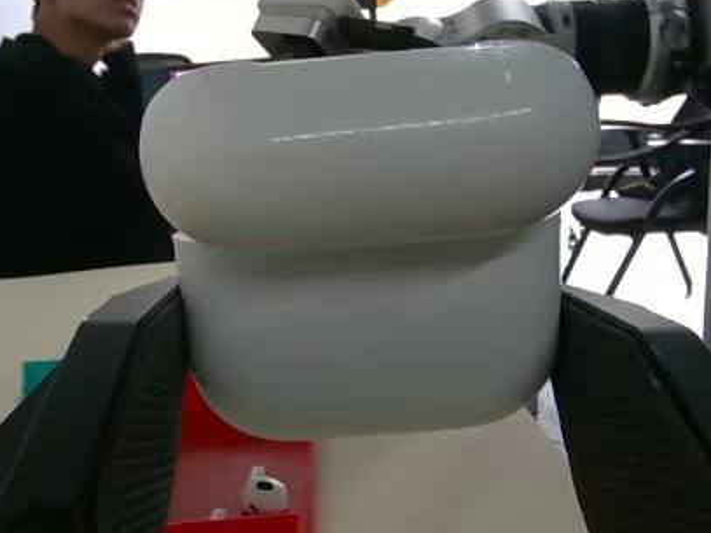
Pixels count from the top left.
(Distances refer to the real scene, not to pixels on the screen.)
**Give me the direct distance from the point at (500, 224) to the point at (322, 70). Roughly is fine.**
about 3 centimetres

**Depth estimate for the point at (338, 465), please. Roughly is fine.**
about 39 centimetres

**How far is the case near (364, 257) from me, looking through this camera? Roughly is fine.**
about 9 centimetres

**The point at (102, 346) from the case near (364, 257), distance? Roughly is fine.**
about 3 centimetres

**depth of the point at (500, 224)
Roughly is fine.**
about 8 centimetres

